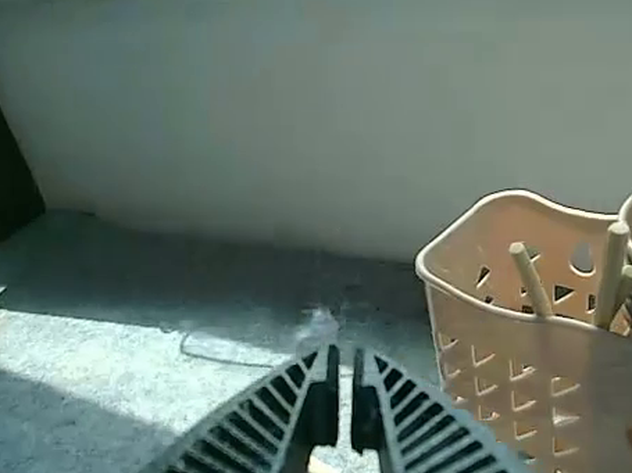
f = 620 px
<question>depth from camera for the pale wall at column 406, row 90
Answer in a sentence.</question>
<answer>The camera is 44.6 centimetres from the pale wall at column 406, row 90.</answer>
<question>Identify whichever of the surface at column 567, row 156 and the basket at column 502, row 325 lies farther from the camera. Answer in a sentence.</question>
<answer>The surface at column 567, row 156 is farther.</answer>
<question>i need the depth for the surface at column 450, row 332
Answer in a sentence.</question>
<answer>I'd estimate 23.5 centimetres.</answer>
<question>If you measured from the camera, how much farther would the surface at column 279, row 189 be than the surface at column 404, row 106? Tell me briefly.</question>
<answer>About 10.8 centimetres.</answer>
